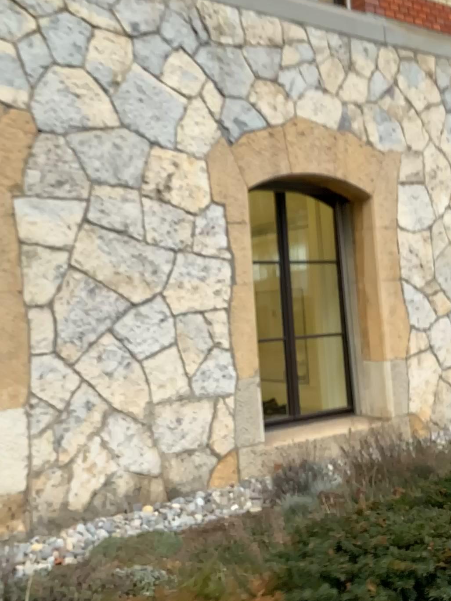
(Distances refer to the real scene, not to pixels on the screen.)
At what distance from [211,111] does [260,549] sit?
3.83 metres

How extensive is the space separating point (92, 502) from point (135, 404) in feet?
2.05

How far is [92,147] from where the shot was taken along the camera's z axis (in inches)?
171

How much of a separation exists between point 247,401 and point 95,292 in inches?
53.6

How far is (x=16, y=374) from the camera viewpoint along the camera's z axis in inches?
157

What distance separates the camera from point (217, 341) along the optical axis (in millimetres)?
4867

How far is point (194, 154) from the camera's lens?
481 centimetres

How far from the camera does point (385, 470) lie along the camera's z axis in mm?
4070

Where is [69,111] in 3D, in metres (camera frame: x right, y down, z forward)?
(-0.96, -1.16, 4.26)

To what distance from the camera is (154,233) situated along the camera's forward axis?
460 cm

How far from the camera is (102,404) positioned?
431 cm

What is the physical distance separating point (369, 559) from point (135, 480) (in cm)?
312

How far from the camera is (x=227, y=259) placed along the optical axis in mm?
4924

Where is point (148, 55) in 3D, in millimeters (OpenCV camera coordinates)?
(-516, -1640, 4617)

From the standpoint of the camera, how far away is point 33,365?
4125 millimetres

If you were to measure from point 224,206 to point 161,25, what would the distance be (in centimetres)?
131

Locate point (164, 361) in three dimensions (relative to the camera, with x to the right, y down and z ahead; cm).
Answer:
(-39, 39, 461)
